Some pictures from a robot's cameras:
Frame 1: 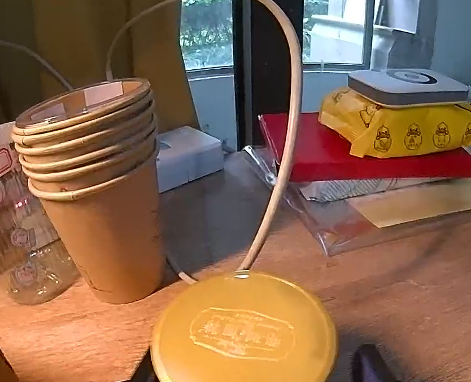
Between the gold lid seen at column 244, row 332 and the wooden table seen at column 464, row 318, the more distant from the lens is the wooden table.
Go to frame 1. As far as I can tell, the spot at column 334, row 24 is 201 cm from the camera.
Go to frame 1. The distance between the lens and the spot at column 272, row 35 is 39 cm.
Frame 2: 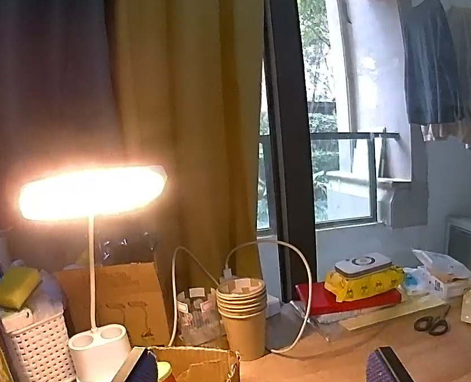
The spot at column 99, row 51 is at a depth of 49 cm.
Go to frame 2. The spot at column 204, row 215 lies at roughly 62 cm from the camera.
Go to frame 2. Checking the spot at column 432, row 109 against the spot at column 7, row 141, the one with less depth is the spot at column 7, row 141.
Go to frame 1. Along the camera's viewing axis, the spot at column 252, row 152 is 33 cm out.
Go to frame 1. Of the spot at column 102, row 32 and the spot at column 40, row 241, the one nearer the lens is the spot at column 40, row 241.
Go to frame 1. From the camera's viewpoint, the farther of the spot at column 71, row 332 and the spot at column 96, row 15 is the spot at column 96, row 15.
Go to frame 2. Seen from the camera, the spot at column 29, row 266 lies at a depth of 57 cm.
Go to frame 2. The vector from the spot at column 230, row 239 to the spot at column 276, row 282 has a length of 23 cm.
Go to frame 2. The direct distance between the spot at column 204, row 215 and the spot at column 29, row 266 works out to 35 cm.
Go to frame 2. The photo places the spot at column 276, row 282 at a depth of 81 cm.
